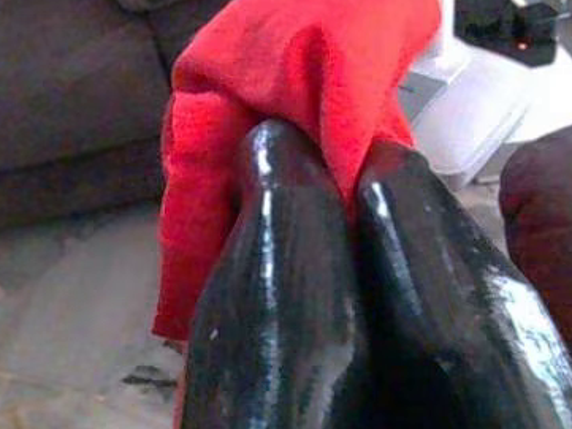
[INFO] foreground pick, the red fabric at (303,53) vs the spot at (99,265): the red fabric at (303,53)
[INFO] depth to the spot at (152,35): 89.6 cm
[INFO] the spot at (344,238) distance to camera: 6.6 cm
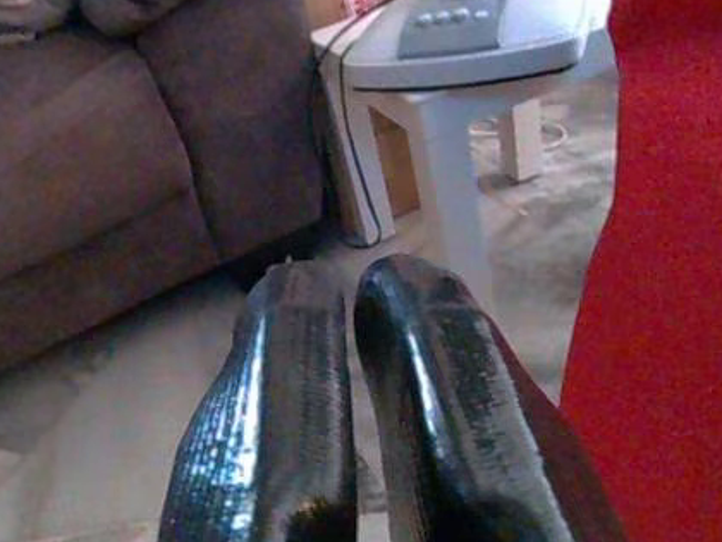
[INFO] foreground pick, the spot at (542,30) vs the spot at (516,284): the spot at (542,30)
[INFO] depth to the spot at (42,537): 77.3 cm
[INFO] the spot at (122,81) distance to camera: 80.6 cm
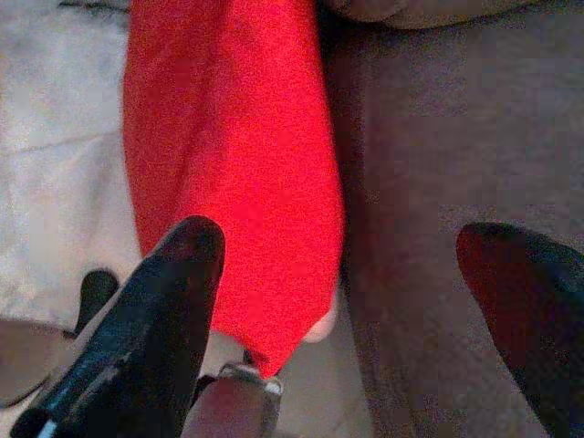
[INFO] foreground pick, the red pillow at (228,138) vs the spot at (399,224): the red pillow at (228,138)
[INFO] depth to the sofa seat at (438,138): 24.7 cm
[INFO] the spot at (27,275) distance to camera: 67.1 cm
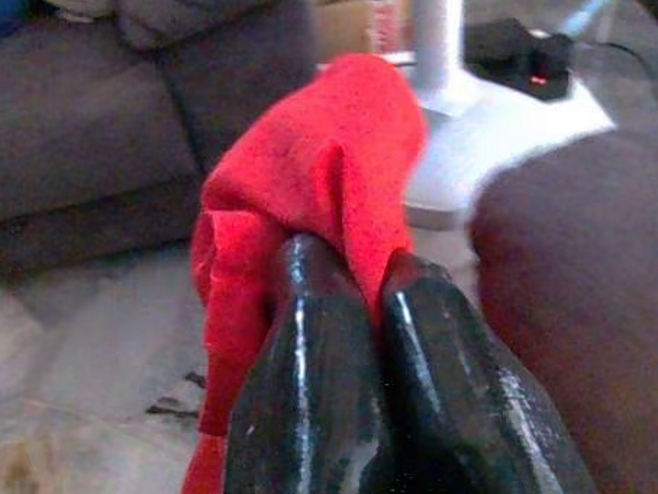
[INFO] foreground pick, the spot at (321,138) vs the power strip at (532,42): the spot at (321,138)
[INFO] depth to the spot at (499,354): 6.5 cm
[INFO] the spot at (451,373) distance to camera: 6.2 cm
